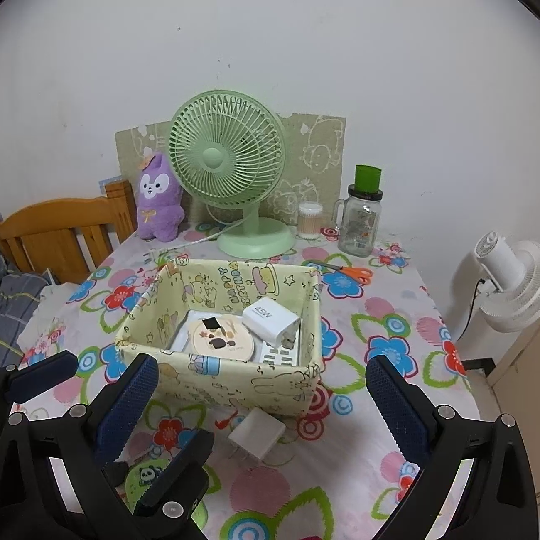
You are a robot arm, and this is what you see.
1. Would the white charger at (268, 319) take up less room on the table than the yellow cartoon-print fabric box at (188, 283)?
yes
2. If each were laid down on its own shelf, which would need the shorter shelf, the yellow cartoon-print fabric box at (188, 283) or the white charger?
the white charger
